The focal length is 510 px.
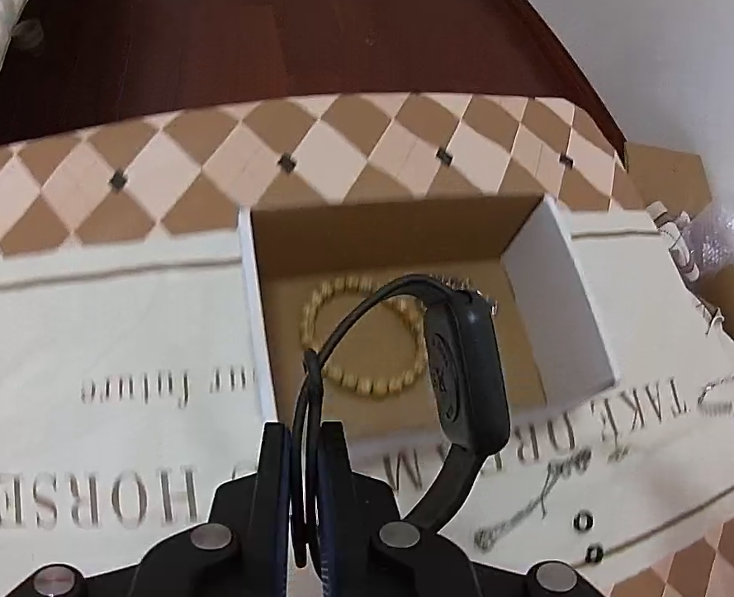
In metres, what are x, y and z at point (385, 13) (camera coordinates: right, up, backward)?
(0.070, 0.768, -1.221)

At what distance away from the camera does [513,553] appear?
259mm

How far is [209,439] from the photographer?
25.7 centimetres

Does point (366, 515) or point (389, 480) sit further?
point (389, 480)

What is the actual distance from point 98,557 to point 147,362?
0.116 m

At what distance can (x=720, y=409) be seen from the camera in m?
0.332

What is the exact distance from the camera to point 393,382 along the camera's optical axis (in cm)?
28.5

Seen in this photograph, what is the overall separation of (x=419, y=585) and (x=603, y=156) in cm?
45.0

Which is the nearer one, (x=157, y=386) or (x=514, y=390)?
(x=157, y=386)

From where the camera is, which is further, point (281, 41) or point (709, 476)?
point (281, 41)

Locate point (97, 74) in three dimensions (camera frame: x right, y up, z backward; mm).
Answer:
(-598, 518, -954)

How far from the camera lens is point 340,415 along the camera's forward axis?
27.6 cm

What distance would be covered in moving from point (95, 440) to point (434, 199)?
229mm

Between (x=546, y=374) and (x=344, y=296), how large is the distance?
0.137m

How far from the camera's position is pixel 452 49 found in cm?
119.6

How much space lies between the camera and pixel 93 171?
1.041 ft

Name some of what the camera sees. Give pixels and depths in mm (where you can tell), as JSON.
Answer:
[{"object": "bead bracelet", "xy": [362, 338]}, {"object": "table", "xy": [97, 338], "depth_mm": 268}, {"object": "black watch", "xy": [462, 363], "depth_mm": 110}, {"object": "open box", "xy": [558, 291], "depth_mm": 286}]

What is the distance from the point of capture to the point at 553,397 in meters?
0.298
